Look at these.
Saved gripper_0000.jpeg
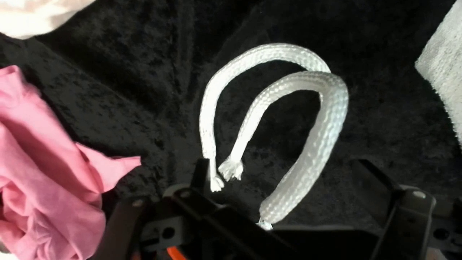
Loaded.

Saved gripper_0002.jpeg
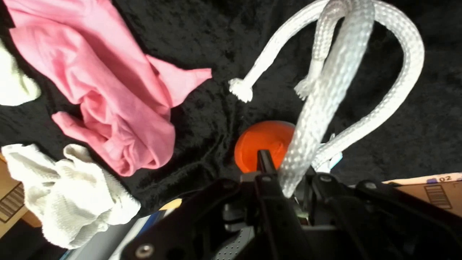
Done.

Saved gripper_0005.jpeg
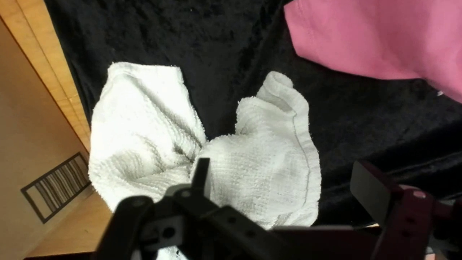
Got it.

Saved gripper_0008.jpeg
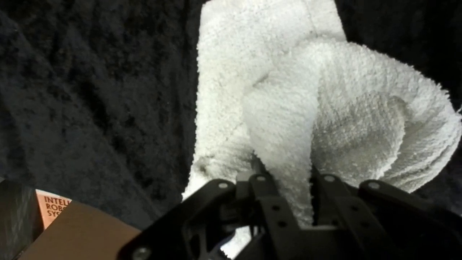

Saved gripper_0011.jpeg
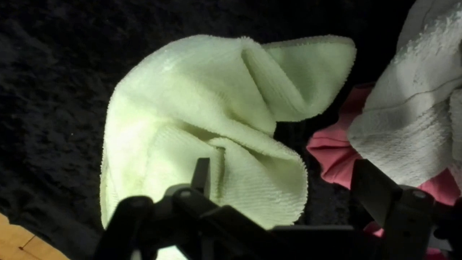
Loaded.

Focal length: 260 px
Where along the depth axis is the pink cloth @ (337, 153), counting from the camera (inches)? Approximately 8 inches
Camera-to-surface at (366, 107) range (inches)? Approximately 7 inches
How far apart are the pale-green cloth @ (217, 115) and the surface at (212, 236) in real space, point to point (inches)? Approximately 3 inches
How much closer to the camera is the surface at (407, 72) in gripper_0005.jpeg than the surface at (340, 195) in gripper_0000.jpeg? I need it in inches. 4 inches
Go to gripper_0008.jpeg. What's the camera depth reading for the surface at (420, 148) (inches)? Approximately 6 inches
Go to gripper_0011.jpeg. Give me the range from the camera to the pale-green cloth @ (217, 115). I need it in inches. Approximately 6 inches
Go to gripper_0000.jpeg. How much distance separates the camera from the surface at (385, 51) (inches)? Approximately 8 inches
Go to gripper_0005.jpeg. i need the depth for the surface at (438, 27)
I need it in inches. Approximately 7 inches
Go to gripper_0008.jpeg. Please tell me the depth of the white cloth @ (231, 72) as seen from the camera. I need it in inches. Approximately 6 inches
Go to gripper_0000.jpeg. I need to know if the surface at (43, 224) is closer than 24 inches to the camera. Yep
